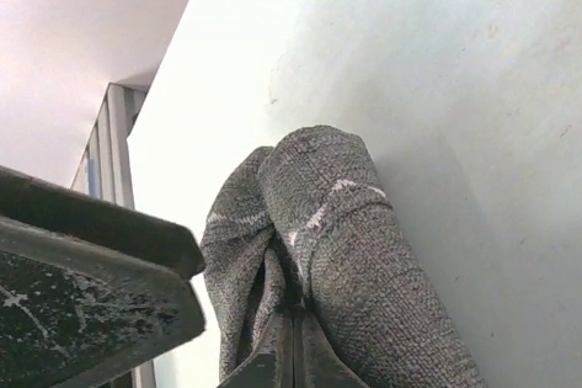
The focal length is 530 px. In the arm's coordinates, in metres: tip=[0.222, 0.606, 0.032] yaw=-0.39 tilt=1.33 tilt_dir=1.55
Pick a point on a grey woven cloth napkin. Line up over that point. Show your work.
Grey woven cloth napkin: at (300, 233)
Spot straight below the gripper: (294, 321)
Offset right in the picture ≈ 0.025 m
Offset up in the picture ≈ 0.017 m
Picture right, in the arm's axes = (cos(yaw), sin(yaw)) = (cos(-0.39), sin(-0.39)) = (0.925, -0.380)
Picture up, in the arm's axes = (-sin(yaw), cos(yaw)) = (0.380, 0.925)
Move = offset right * picture right + offset up * picture up = 0.025 * (0.925, -0.380) + 0.017 * (0.380, 0.925) = (0.030, 0.006) m
New position = tip + move = (0.222, 0.606) + (0.030, 0.006) = (0.252, 0.612) m
Length of the move = sqrt(0.030^2 + 0.006^2) = 0.031 m
Lined up before moving (within 0.02 m)? 0.031 >= 0.02, so no
